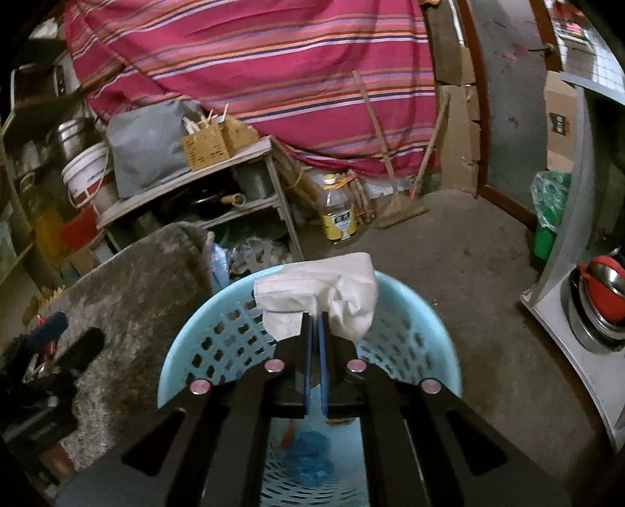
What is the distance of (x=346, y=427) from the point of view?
29.1cm

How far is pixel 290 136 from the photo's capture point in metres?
1.054

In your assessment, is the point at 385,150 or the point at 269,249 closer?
the point at 269,249

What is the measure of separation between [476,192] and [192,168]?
61.01 inches

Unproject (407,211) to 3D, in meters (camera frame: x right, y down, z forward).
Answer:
(0.503, -0.237, 1.205)

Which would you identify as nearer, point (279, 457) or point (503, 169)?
point (279, 457)

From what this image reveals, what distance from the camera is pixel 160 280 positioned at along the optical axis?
316mm

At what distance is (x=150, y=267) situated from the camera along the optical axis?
353 millimetres

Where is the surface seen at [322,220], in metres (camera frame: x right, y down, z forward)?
(0.039, -0.164, 1.107)

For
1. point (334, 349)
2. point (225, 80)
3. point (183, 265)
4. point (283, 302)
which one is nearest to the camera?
point (334, 349)

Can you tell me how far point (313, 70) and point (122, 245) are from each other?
1.168 metres

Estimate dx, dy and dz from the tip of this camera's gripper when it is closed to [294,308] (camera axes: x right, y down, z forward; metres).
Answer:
(-0.013, -0.005, 0.014)

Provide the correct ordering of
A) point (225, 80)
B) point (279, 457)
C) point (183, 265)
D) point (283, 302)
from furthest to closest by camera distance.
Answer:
point (225, 80), point (183, 265), point (279, 457), point (283, 302)

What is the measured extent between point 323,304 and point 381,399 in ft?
0.256

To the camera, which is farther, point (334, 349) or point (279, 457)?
point (279, 457)

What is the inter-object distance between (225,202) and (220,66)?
0.689 meters

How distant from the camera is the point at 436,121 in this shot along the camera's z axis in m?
1.130

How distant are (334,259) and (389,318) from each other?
4.29 inches

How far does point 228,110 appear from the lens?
0.909 m

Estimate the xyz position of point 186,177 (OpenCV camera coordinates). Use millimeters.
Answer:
(-428, -266, 701)

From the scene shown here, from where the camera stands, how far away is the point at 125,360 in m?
0.198

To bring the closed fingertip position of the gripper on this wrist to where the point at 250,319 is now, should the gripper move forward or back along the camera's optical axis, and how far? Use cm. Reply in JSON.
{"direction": "forward", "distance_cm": 14.4}

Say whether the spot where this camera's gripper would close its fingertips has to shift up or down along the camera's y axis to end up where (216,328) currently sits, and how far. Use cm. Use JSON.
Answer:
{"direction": "down", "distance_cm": 4.4}

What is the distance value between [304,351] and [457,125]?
5.194 ft

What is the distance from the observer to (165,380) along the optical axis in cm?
16.6

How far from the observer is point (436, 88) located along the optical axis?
1022 millimetres

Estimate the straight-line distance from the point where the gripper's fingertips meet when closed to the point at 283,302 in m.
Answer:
0.026
